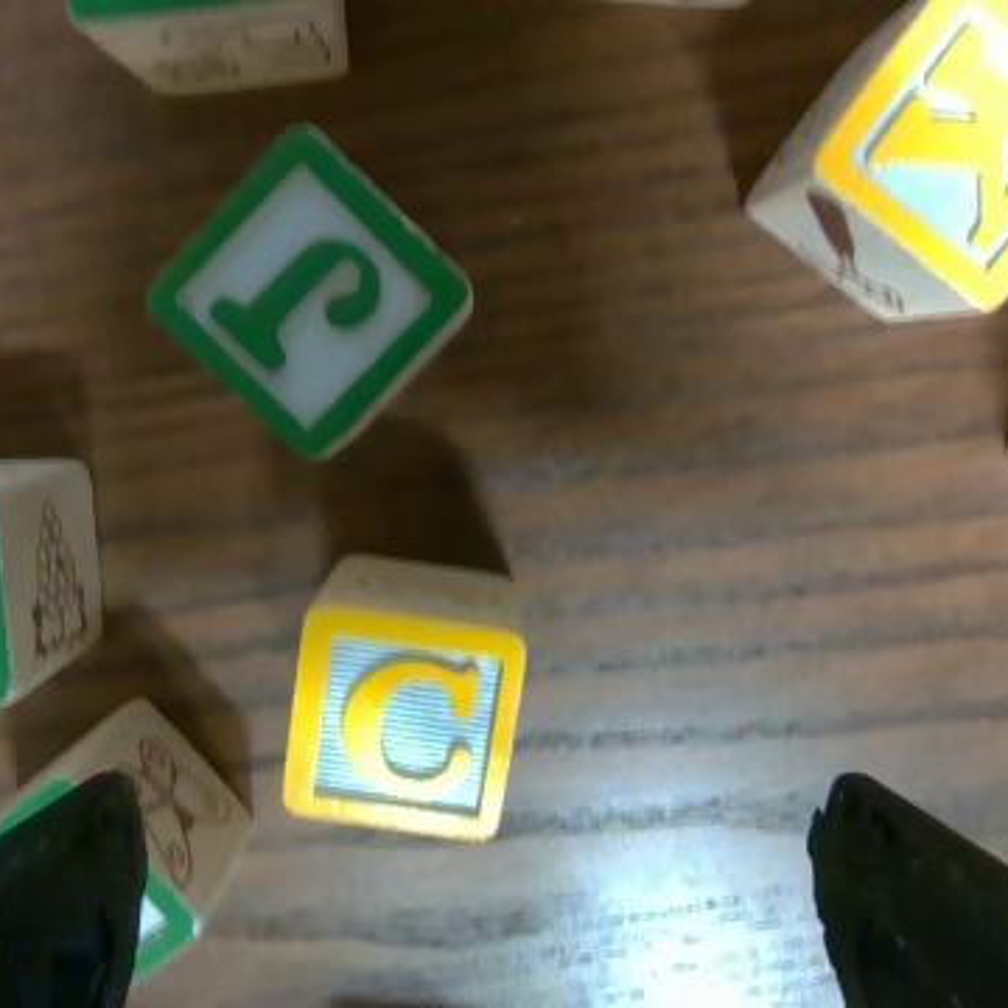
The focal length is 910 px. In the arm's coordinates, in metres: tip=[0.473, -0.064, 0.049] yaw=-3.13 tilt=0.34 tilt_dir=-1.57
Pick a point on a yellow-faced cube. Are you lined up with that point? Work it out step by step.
Yellow-faced cube: at (413, 667)
Where the gripper would land: (462, 736)
Gap right in the picture: about -0.007 m
Gap up in the picture: about 0.010 m
Picture right, in the arm's axes = (cos(yaw), sin(yaw)) = (cos(-3.13), sin(-3.13)) = (-1.000, -0.012)
Picture up, in the arm's axes = (-sin(yaw), cos(yaw)) = (0.012, -1.000)
Move = gap right * picture right + gap up * picture up = -0.007 * (-1.000, -0.012) + 0.010 * (0.012, -1.000) = (0.007, -0.010) m
Target = tip + move = (0.473, -0.064) + (0.007, -0.010) = (0.480, -0.074) m
Distance to move = sqrt(0.007^2 + (-0.010)^2) = 0.012 m
Lined up (within 0.02 m)? 0.012 < 0.02, so yes
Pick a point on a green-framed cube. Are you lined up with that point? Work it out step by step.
Green-framed cube: at (312, 295)
Where the gripper would land: (462, 736)
Gap right in the picture: about -0.019 m
Gap up in the picture: about 0.057 m
Picture right, in the arm's axes = (cos(yaw), sin(yaw)) = (cos(-3.13), sin(-3.13)) = (-1.000, -0.012)
Picture up, in the arm's axes = (-sin(yaw), cos(yaw)) = (0.012, -1.000)
Move = gap right * picture right + gap up * picture up = -0.019 * (-1.000, -0.012) + 0.057 * (0.012, -1.000) = (0.020, -0.057) m
Target = tip + move = (0.473, -0.064) + (0.020, -0.057) = (0.493, -0.121) m
Distance to move = sqrt(0.020^2 + (-0.057)^2) = 0.060 m
Lined up (within 0.02 m)? 0.060 >= 0.02, so no
